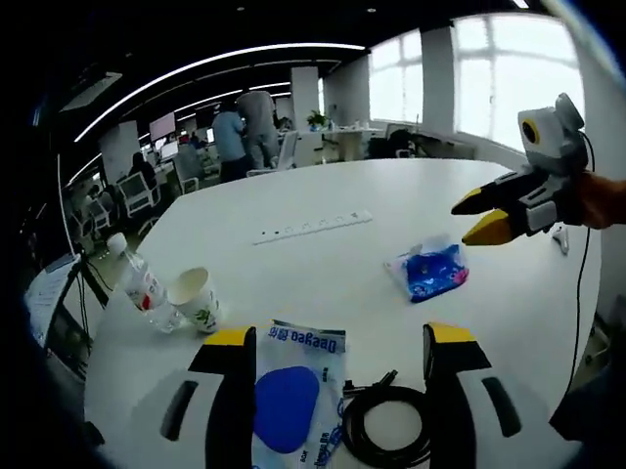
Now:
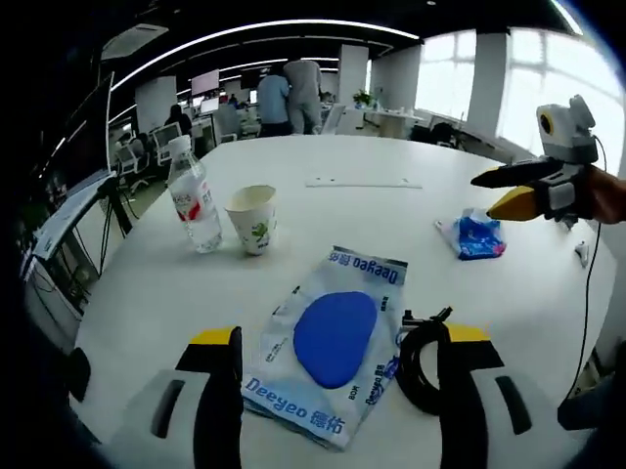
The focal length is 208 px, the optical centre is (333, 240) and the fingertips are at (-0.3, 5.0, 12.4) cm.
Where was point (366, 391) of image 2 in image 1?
[314, 455]
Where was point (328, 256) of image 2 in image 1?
[268, 331]
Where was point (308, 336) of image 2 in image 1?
[260, 410]
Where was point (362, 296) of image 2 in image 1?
[302, 370]
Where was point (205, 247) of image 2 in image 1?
[167, 328]
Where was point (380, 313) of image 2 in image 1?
[322, 384]
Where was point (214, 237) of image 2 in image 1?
[173, 317]
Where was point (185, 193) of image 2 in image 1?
[133, 289]
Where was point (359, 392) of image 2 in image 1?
[308, 456]
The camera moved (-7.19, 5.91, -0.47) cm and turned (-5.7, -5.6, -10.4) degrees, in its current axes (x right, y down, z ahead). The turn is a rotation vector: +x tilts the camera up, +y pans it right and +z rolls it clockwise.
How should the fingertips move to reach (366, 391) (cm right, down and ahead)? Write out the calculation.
Match in image 1: (314, 455)
Lens distortion: too large to triangulate
Estimated depth ≈ 14.9 cm
Right of the camera ≈ 3.0 cm
Down from the camera ≈ 13.6 cm
Offset = (right, down, depth) - fingertips = (3.0, 13.6, 14.9) - (-0.3, 5.0, 12.4) = (3.3, 8.6, 2.5) cm
If I closed now, would that point be between the fingertips? no
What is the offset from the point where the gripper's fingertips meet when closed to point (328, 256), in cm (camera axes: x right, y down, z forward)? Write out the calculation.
Match in image 1: (268, 331)
Lens distortion: too large to triangulate
Estimated depth ≈ 27.1 cm
Right of the camera = (x - centre x) · depth / focal length = (328 - 333) · 27.1 / 208 = -0.7 cm
Down from the camera = (y - centre y) · depth / focal length = (256 - 240) · 27.1 / 208 = 2.1 cm
Offset = (right, down, depth) - fingertips = (-0.7, 2.1, 27.1) - (-0.3, 5.0, 12.4) = (-0.4, -2.9, 14.7) cm
If I closed now, would that point be between the fingertips? no
